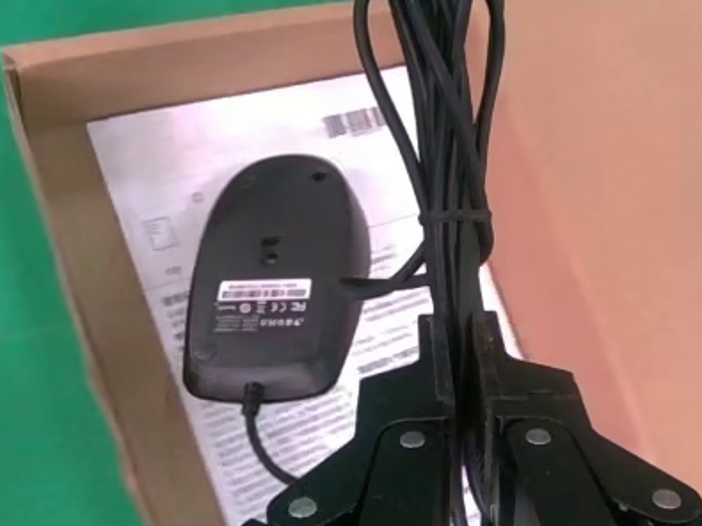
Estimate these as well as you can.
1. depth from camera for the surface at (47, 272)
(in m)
0.291
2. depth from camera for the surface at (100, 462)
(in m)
0.278
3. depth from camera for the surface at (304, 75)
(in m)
0.342
